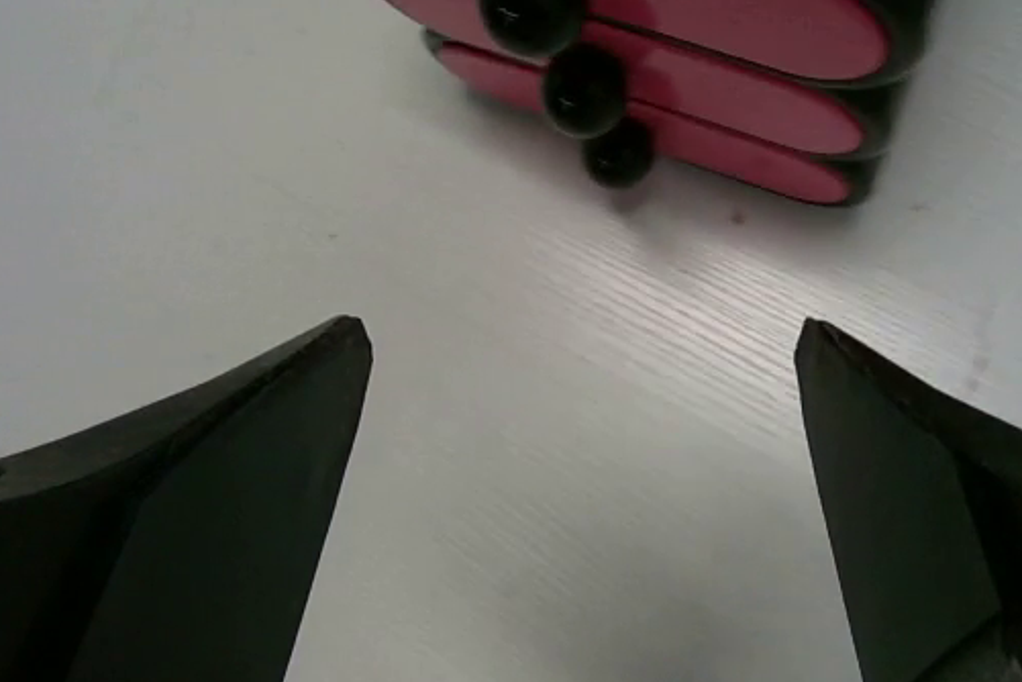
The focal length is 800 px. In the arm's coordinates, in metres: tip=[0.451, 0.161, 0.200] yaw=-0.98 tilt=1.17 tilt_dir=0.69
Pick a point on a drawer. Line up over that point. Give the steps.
Drawer: at (757, 11)
Spot straight below the gripper: (701, 409)
Gap right in the image ≈ 0.034 m
Gap up in the image ≈ 0.080 m
Image right, in the arm's axes = (cos(yaw), sin(yaw)) = (cos(-0.98), sin(-0.98)) = (0.557, -0.830)
Image up, in the arm's axes = (-sin(yaw), cos(yaw)) = (0.830, 0.557)
Move = gap right · image right + gap up · image up = 0.034 · (0.557, -0.830) + 0.080 · (0.830, 0.557) = (0.085, 0.016) m
New position = tip + move = (0.451, 0.161) + (0.085, 0.016) = (0.536, 0.177) m
Length of the move = √(0.085² + 0.016²) = 0.086 m
Lined up before the move (within 0.02 m)? 0.086 ≥ 0.02, so no
